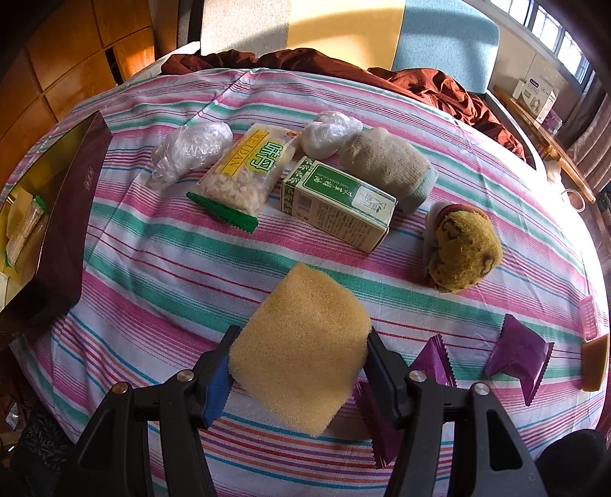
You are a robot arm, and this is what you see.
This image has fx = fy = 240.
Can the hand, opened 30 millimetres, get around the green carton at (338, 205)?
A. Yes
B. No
B
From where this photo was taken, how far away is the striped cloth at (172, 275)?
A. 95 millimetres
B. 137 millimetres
B
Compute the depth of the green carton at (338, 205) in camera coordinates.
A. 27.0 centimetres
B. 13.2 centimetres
B
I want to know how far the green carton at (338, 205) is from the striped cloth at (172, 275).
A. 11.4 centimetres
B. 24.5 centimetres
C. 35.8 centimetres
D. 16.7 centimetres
A
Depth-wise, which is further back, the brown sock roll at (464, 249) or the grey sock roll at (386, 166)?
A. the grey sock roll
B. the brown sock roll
A
